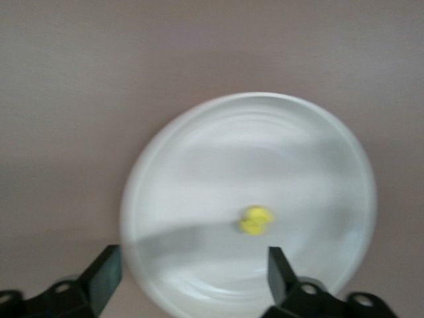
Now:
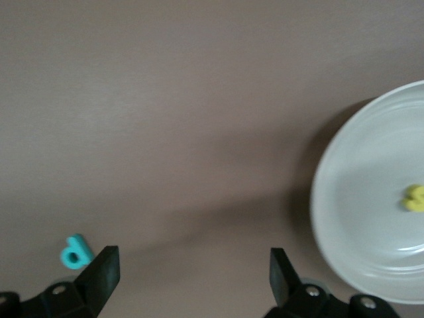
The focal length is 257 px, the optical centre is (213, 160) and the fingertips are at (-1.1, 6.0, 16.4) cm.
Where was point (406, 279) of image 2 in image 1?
[233, 305]
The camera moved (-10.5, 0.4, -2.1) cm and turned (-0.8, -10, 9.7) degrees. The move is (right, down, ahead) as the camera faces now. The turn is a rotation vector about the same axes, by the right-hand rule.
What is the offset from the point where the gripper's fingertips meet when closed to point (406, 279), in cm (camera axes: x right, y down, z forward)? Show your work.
Match in image 1: (233, 305)
Lens distortion: small
Without the rotation = (233, 305) rotated by (0.8, 10, -9.7) degrees = (304, 296)
Shift in x = 304 − 406 = -102 px
Pixels from centre = 304 − 213 = 91 px
Depth = (focal length × move right − pixels from centre × move ahead) ÷ shift = (257 × (-10.5) − 91 × (-2.1)) ÷ (-102) = (-2698.5 − (-191.1)) ÷ (-102) = -2507.4 ÷ (-102) = 24.6 cm
Right of the camera ≈ 18.6 cm
Down from the camera ≈ 11.6 cm
From the fingertips = (right, down, depth) − fingertips = (18.6, 11.6, 24.6) − (-1.1, 6.0, 16.4) = (19.7, 5.6, 8.2) cm
Between the fingers? no
